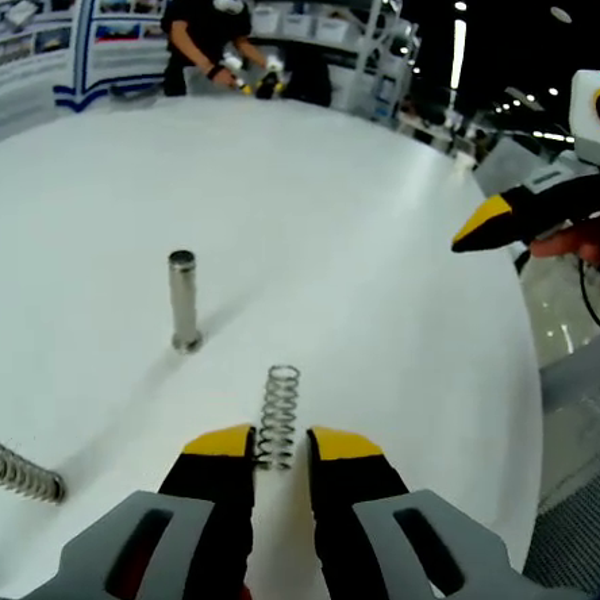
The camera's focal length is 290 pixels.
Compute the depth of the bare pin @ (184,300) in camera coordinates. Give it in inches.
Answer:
4.8 inches
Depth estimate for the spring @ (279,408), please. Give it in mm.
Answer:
129 millimetres
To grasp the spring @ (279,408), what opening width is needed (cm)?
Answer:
1.7 centimetres
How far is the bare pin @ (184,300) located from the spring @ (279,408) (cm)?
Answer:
6.7 centimetres
